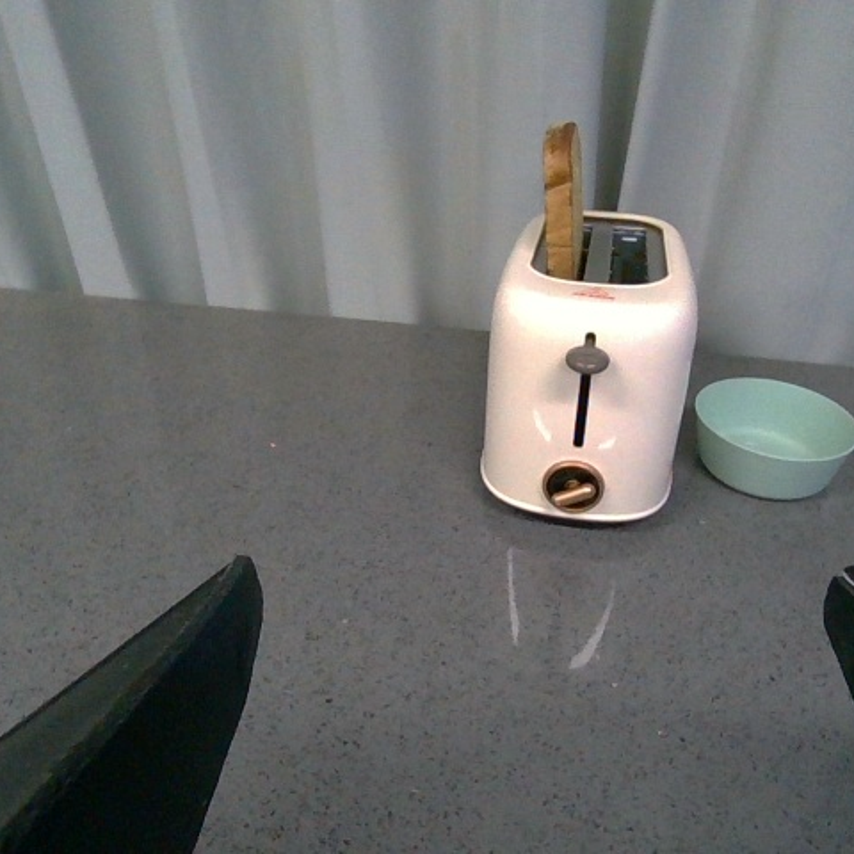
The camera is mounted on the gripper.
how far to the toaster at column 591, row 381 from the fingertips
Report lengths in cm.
32.1 cm
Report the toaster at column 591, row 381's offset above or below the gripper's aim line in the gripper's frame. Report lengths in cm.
10.9 cm down
